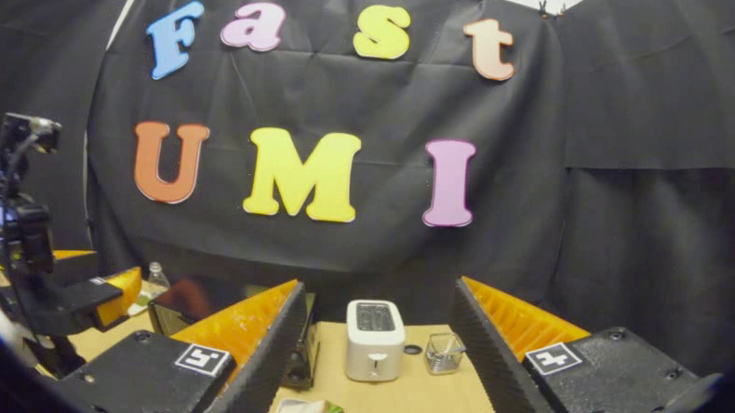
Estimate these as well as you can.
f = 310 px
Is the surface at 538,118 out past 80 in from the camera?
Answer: No
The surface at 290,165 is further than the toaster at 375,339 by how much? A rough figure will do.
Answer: 14 in
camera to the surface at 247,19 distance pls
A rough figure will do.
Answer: 32 in
